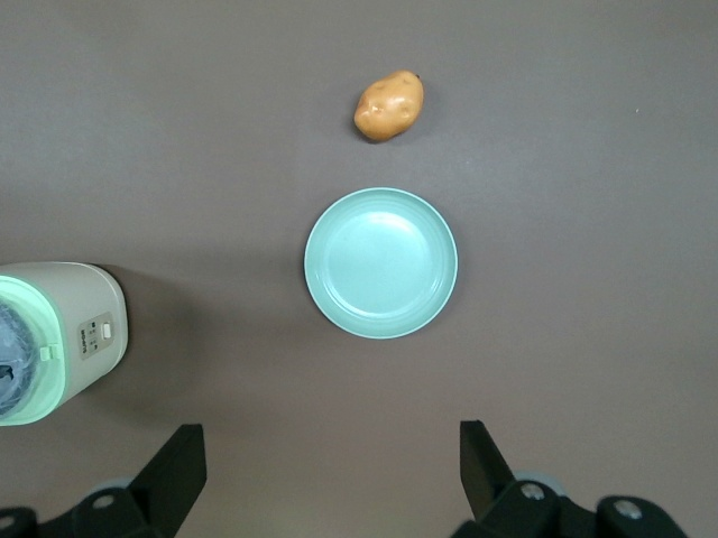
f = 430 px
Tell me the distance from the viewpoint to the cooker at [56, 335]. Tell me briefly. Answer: 438 mm from the camera.
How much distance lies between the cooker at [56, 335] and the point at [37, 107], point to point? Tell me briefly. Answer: 324 mm or so.
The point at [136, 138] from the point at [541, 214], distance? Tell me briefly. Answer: roughly 544 mm
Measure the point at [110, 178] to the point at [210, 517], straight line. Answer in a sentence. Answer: That's roughly 508 mm.
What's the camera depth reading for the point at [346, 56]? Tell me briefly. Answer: Roughly 547 mm.
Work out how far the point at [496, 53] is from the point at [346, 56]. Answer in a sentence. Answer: It's about 191 mm.
